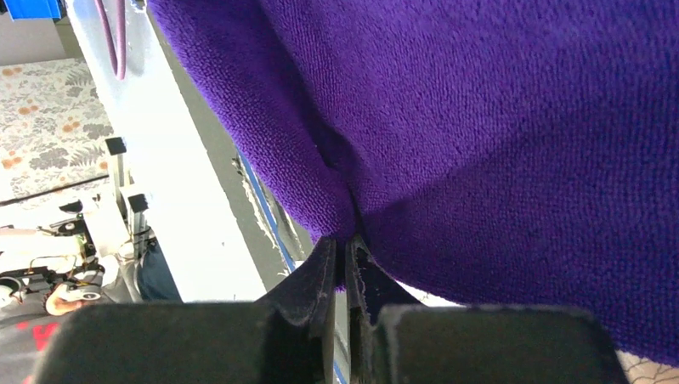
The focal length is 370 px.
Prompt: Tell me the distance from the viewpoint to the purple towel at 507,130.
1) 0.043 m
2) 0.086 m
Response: 2

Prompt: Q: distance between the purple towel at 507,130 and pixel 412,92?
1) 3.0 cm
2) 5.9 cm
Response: 1

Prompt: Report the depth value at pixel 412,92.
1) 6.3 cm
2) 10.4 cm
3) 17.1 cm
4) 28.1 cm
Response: 2

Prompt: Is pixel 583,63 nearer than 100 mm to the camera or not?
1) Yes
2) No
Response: 1

